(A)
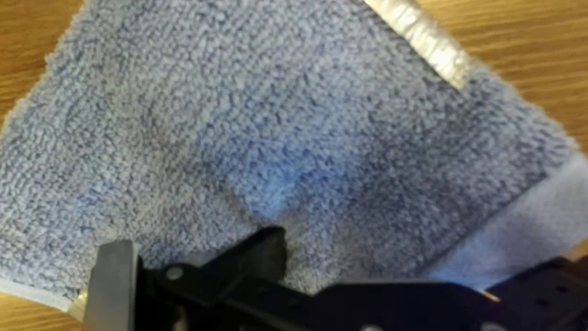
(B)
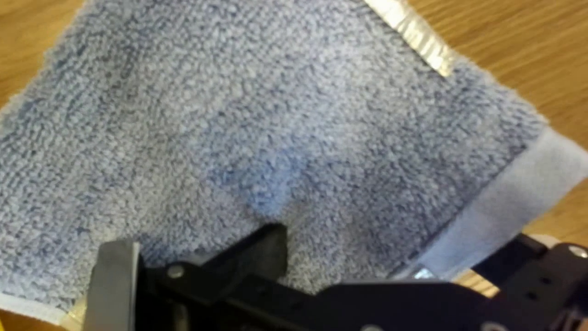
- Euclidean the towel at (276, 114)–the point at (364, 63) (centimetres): 3.8
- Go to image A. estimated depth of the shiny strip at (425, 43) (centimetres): 12.4
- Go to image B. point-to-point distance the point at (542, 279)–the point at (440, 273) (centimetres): 4.4
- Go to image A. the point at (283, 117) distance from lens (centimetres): 13.2
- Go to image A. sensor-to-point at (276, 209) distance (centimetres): 14.1
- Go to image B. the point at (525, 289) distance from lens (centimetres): 8.3
